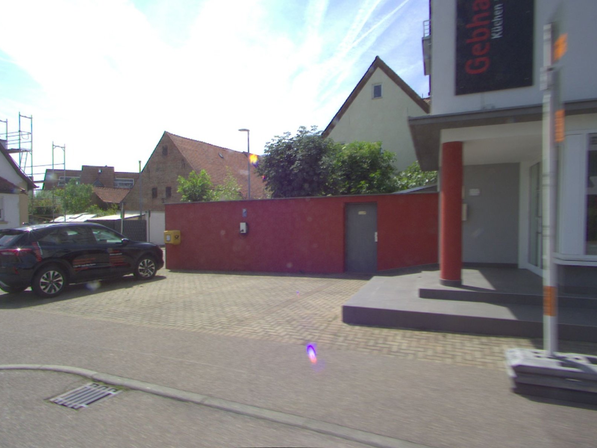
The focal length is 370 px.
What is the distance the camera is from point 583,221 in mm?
5416

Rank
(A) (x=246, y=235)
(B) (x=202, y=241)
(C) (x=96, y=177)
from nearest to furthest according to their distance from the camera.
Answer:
1. (A) (x=246, y=235)
2. (B) (x=202, y=241)
3. (C) (x=96, y=177)

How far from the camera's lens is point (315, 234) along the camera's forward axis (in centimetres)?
1072

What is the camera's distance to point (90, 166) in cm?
7738

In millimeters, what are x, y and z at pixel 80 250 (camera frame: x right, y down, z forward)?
(-5351, 629, 8674)

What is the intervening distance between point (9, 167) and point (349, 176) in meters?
19.0

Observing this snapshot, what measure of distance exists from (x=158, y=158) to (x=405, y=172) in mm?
26781

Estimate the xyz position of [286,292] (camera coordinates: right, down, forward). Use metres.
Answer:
(-0.28, 1.46, 8.15)

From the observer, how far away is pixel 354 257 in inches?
409

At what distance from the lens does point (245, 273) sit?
1137 cm

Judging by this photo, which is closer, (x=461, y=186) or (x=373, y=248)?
(x=461, y=186)

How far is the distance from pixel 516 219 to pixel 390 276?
9.83ft

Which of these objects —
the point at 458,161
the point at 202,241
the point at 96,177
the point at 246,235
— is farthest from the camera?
the point at 96,177

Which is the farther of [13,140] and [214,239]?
[13,140]

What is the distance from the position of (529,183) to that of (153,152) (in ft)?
112

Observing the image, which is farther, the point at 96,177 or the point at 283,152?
the point at 96,177

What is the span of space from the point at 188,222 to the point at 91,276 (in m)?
4.53

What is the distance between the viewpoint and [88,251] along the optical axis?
8.84 metres

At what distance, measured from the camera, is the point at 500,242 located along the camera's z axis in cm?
853

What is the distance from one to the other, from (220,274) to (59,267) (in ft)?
14.4

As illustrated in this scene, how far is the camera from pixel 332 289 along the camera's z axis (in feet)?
27.1

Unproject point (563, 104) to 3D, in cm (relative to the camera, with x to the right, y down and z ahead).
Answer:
(219, -95, 320)

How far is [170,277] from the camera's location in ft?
35.1
